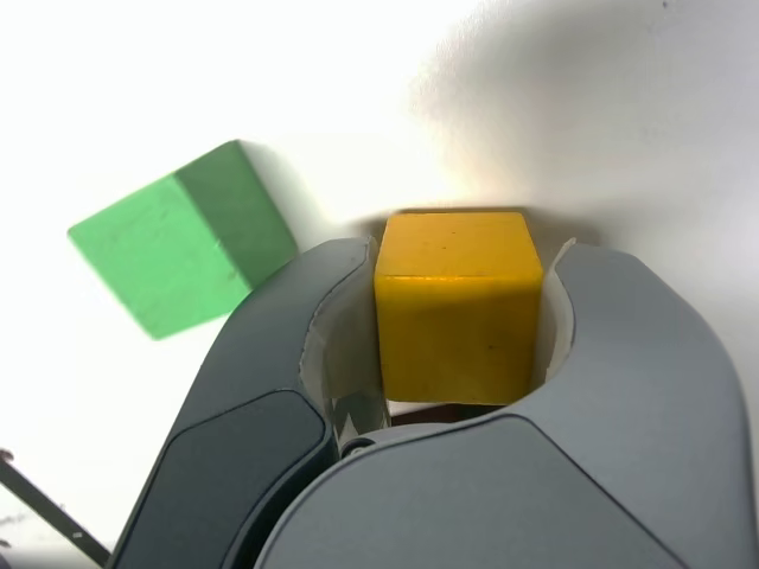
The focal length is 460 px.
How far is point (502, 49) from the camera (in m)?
0.125
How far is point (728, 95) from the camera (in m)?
0.123
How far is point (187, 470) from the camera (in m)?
0.065
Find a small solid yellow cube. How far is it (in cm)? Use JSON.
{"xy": [460, 302], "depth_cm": 10.8}
